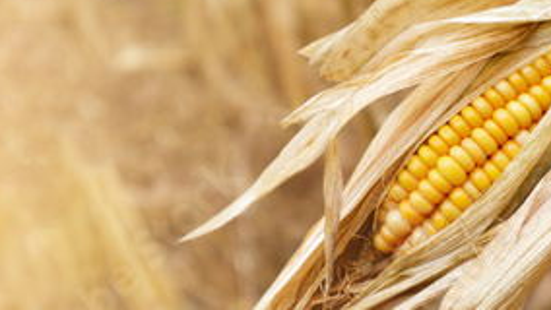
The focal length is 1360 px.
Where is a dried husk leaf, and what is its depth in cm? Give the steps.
Pixel: (332, 202)
Endpoints: (328, 287), (334, 138)
Span in pixels = √((334 - 328)² + (287 - 138)²) = 149 px
True span ≈ 6.6 cm
Depth = focal length · true span / span in pixels = 1360 · 6.6 / 149 = 60.2 cm
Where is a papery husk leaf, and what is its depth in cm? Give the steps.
Pixel: (357, 99)
Endpoints: (183, 239), (524, 30)
Span in pixels = √((524 - 183)² + (239 - 30)²) = 400 px
True span ≈ 18.5 cm
Depth = focal length · true span / span in pixels = 1360 · 18.5 / 400 = 62.9 cm
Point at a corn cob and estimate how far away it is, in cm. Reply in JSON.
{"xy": [474, 148], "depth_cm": 60.1}
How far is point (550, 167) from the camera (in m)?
0.608
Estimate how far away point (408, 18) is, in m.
0.631
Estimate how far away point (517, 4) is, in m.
0.616
